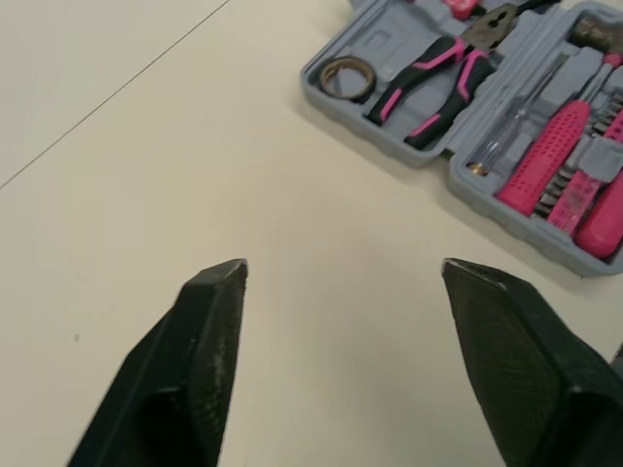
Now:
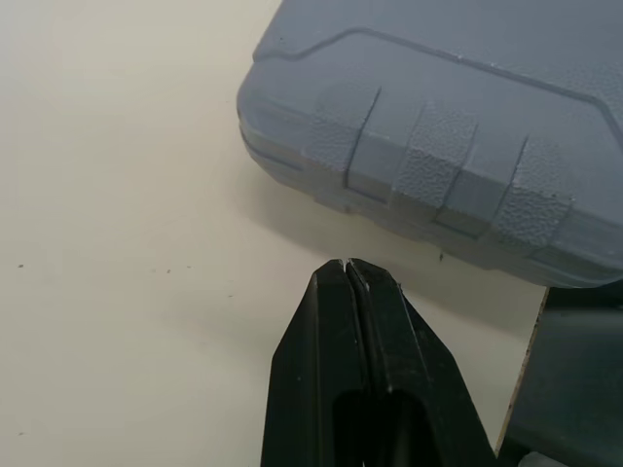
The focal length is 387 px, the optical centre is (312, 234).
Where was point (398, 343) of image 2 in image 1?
on the gripper
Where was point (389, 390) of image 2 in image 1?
on the gripper
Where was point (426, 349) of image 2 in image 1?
on the gripper
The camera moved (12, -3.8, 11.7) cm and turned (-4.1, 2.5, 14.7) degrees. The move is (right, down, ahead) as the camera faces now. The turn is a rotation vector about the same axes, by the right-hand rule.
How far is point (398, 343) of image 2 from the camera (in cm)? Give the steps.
In image 1: it moves with the camera, so can't triangulate
Depth ≈ 6.2 cm
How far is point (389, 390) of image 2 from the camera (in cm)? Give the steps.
In image 1: it moves with the camera, so can't triangulate
Depth ≈ 5.5 cm
